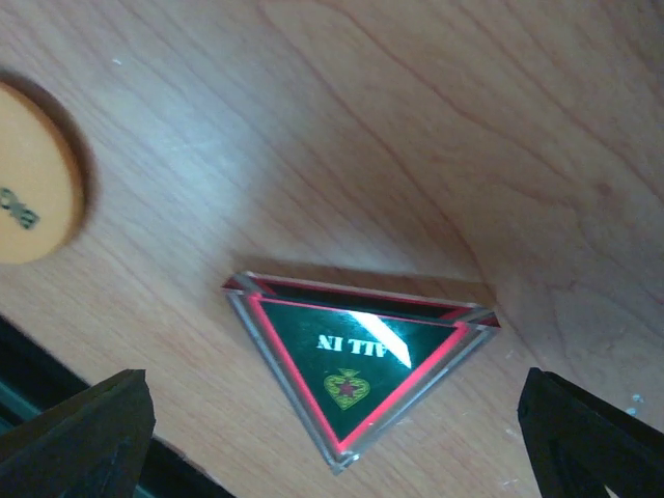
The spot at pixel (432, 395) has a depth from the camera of 12 centimetres.
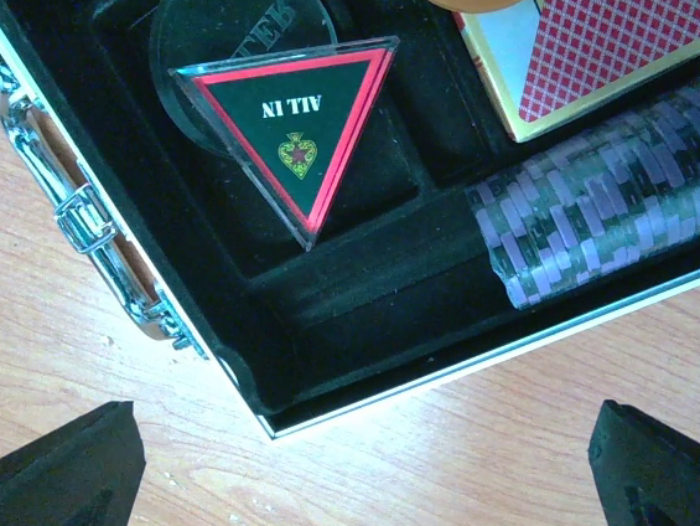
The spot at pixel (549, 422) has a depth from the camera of 19 centimetres.
